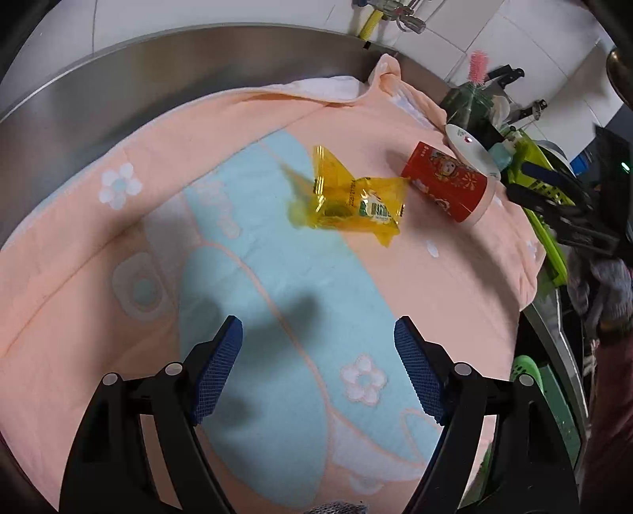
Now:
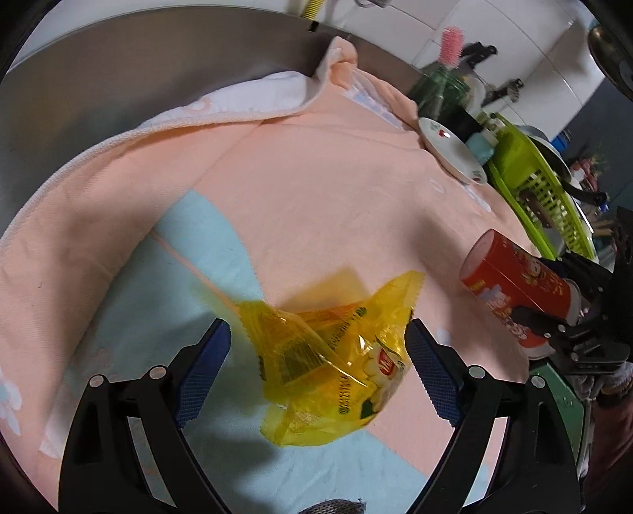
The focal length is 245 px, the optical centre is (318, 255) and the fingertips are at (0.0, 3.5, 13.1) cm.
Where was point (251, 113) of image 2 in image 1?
[322, 96]
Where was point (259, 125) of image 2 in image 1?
[325, 106]
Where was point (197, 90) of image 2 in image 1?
[289, 77]
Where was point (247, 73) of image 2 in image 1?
[318, 72]
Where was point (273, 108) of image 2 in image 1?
[335, 97]
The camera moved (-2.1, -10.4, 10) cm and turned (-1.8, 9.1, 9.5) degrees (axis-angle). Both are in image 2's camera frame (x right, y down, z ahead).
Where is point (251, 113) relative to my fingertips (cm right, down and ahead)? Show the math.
Same point in image 1: (322, 96)
Lens distortion: too large to triangulate
Estimated depth ≈ 17.4 cm
Right of the camera ≈ -5.7 cm
Down from the camera ≈ -12.0 cm
Offset = (right, down, depth) - fingertips = (-5.7, -12.0, 17.4) - (0.0, 3.5, 13.1) = (-5.7, -15.5, 4.3) cm
If I closed now, would that point be between the fingertips? no
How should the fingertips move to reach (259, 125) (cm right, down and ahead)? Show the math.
Same point in image 1: (325, 106)
Lens distortion: too large to triangulate
Estimated depth ≈ 20.3 cm
Right of the camera ≈ -5.6 cm
Down from the camera ≈ -12.3 cm
Offset = (right, down, depth) - fingertips = (-5.6, -12.3, 20.3) - (0.0, 3.5, 13.1) = (-5.6, -15.8, 7.2) cm
If I closed now, would that point be between the fingertips? no
